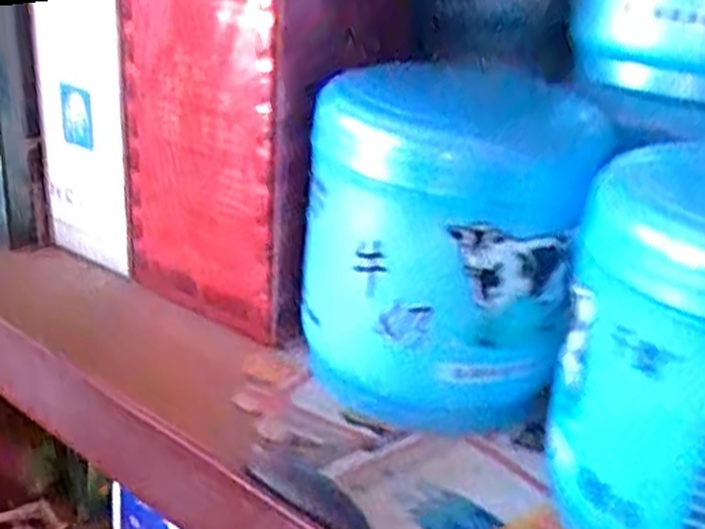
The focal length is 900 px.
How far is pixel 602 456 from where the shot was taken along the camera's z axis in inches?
6.16

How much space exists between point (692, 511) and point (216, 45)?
141 mm

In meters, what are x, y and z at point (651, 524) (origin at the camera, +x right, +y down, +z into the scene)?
(0.050, 0.043, 0.150)

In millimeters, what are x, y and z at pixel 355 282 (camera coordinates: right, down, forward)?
(1, 4, 189)

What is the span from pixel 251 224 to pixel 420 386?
0.057m

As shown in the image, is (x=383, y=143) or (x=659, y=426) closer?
(x=659, y=426)

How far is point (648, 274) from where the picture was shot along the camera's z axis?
146 mm

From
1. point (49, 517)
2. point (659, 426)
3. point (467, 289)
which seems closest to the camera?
point (659, 426)

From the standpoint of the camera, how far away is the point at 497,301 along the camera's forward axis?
0.598 ft

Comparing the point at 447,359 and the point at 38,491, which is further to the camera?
the point at 38,491

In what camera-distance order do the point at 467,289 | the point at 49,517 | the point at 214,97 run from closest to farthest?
the point at 467,289 → the point at 214,97 → the point at 49,517

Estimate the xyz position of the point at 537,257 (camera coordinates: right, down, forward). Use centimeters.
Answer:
(3.7, -0.2, 18.0)

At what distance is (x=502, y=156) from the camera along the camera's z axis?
19.4cm

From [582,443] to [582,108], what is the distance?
0.092 m

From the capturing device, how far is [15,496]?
375mm

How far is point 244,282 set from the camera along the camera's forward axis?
0.220 m

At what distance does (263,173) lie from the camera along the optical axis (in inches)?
8.20

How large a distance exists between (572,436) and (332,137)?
77 millimetres

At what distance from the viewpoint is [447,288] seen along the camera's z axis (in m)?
0.180

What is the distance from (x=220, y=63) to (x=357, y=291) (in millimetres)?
66

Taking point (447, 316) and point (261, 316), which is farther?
point (261, 316)

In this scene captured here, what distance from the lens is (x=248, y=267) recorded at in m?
0.217
